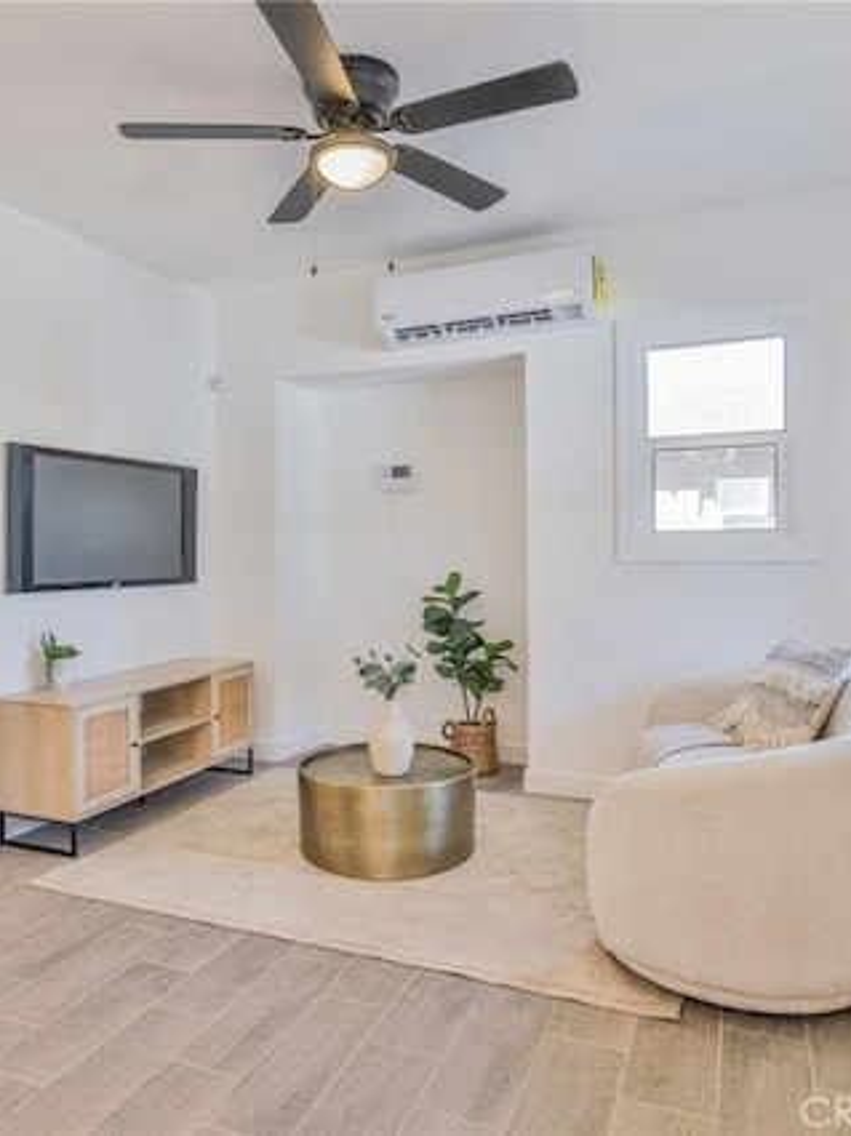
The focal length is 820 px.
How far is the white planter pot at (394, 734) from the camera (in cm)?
299.8
